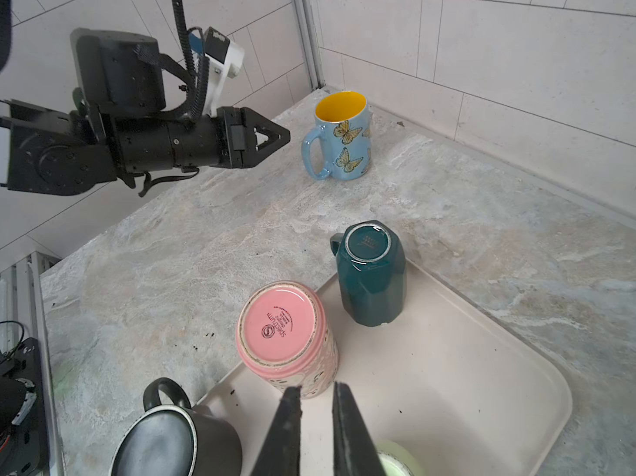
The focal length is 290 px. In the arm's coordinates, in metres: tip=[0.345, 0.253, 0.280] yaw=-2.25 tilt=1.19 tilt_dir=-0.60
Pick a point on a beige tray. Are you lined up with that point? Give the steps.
Beige tray: at (456, 391)
Going straight down, the gripper lands at: (363, 473)
Gap right in the image: about 0.106 m
Gap up in the image: about 0.061 m
Image right, in the arm's axes = (cos(yaw), sin(yaw)) = (cos(-2.25), sin(-2.25)) = (-0.628, -0.778)
Image up, in the arm's axes = (-sin(yaw), cos(yaw)) = (0.778, -0.628)
Move = gap right * image right + gap up * image up = 0.106 * (-0.628, -0.778) + 0.061 * (0.778, -0.628) = (-0.019, -0.121) m
New position = tip + move = (0.345, 0.253) + (-0.019, -0.121) = (0.326, 0.132) m
Length of the move = sqrt((-0.019)^2 + (-0.121)^2) = 0.122 m
Lined up (within 0.02 m)? 0.122 >= 0.02, so no
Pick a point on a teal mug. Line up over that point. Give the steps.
Teal mug: at (366, 249)
Going straight down, the gripper lands at: (363, 473)
Gap right in the image: about 0.029 m
Gap up in the image: about 0.163 m
Image right, in the arm's axes = (cos(yaw), sin(yaw)) = (cos(-2.25), sin(-2.25)) = (-0.628, -0.778)
Image up, in the arm's axes = (-sin(yaw), cos(yaw)) = (0.778, -0.628)
Move = gap right * image right + gap up * image up = 0.029 * (-0.628, -0.778) + 0.163 * (0.778, -0.628) = (0.109, -0.125) m
New position = tip + move = (0.345, 0.253) + (0.109, -0.125) = (0.454, 0.128) m
Length of the move = sqrt(0.109^2 + (-0.125)^2) = 0.166 m
Already lined up (within 0.02 m)? 0.166 >= 0.02, so no
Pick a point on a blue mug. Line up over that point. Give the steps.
Blue mug: at (340, 131)
Going straight down, the gripper lands at: (363, 473)
Gap right in the image: about 0.016 m (measured parallel to the ground, though from here the point appears left of the landing spot)
Gap up in the image: about 0.383 m
Image right, in the arm's axes = (cos(yaw), sin(yaw)) = (cos(-2.25), sin(-2.25)) = (-0.628, -0.778)
Image up, in the arm's axes = (-sin(yaw), cos(yaw)) = (0.778, -0.628)
Move = gap right * image right + gap up * image up = 0.016 * (-0.628, -0.778) + 0.383 * (0.778, -0.628) = (0.288, -0.253) m
New position = tip + move = (0.345, 0.253) + (0.288, -0.253) = (0.633, 0.000) m
Length of the move = sqrt(0.288^2 + (-0.253)^2) = 0.383 m
Already lined up (within 0.02 m)? 0.383 >= 0.02, so no
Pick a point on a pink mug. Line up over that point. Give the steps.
Pink mug: at (288, 352)
Going straight down, the gripper lands at: (363, 473)
Gap right in the image: about -0.049 m
Gap up in the image: about 0.072 m
Image right, in the arm's axes = (cos(yaw), sin(yaw)) = (cos(-2.25), sin(-2.25)) = (-0.628, -0.778)
Image up, in the arm's axes = (-sin(yaw), cos(yaw)) = (0.778, -0.628)
Move = gap right * image right + gap up * image up = -0.049 * (-0.628, -0.778) + 0.072 * (0.778, -0.628) = (0.087, -0.007) m
New position = tip + move = (0.345, 0.253) + (0.087, -0.007) = (0.432, 0.246) m
Length of the move = sqrt(0.087^2 + (-0.007)^2) = 0.087 m
Already lined up (within 0.02 m)? 0.087 >= 0.02, so no
